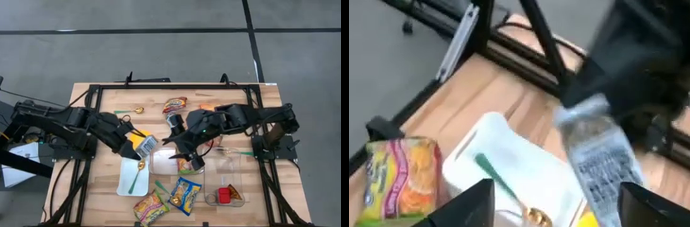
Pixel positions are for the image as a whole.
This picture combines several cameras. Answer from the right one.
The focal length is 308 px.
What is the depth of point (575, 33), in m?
2.082
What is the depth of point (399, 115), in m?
0.527
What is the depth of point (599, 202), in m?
0.205
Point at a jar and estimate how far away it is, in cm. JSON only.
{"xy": [599, 167], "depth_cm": 20.6}
